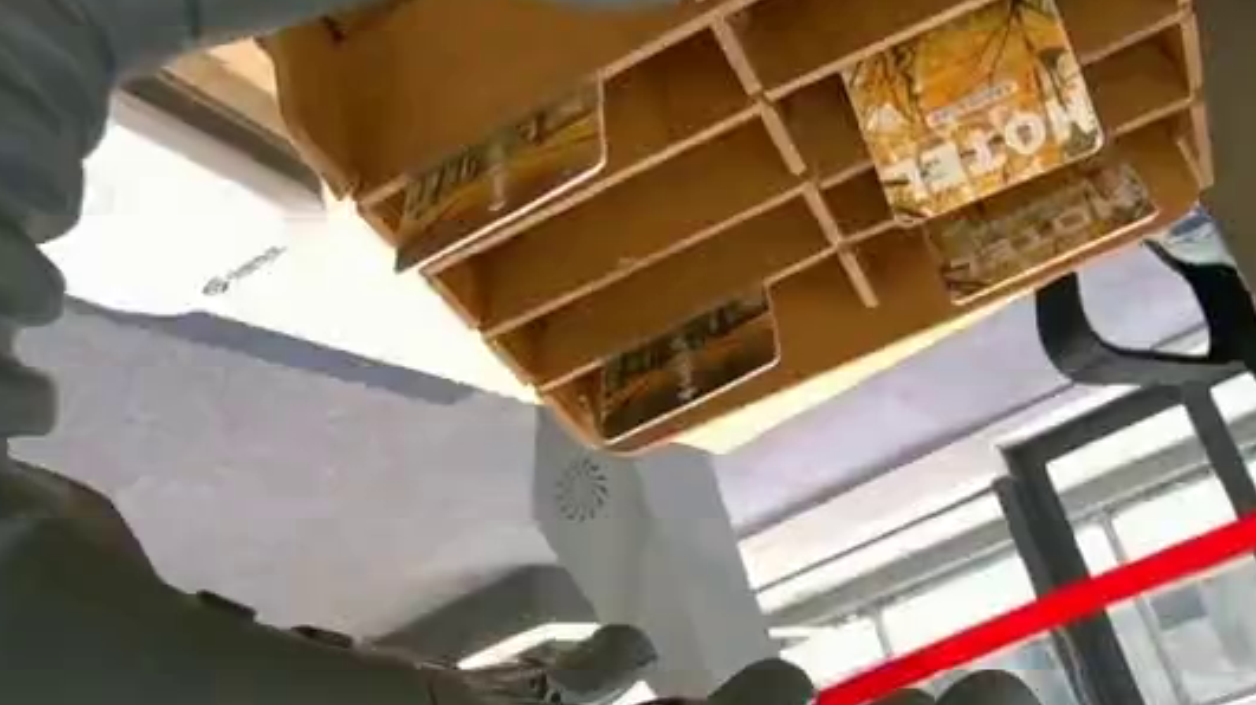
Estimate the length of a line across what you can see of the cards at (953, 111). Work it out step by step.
Real span ≈ 5.4 cm
Edge pixels: (867, 146), (1076, 63)
Apparent span = √((1076 − 867)² + (146 − 63)²) = 225 px
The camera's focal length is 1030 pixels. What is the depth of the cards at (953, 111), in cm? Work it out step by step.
Depth = focal length × real span ÷ apparent span = 1030 × 5.4 ÷ 225 = 24.7 cm
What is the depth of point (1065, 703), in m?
3.33
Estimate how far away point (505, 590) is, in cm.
297.6
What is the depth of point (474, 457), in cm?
235.8
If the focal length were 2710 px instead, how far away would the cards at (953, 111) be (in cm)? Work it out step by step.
Depth = focal length × real span ÷ apparent span = 2710 × 5.4 ÷ 225 = 65.0 cm
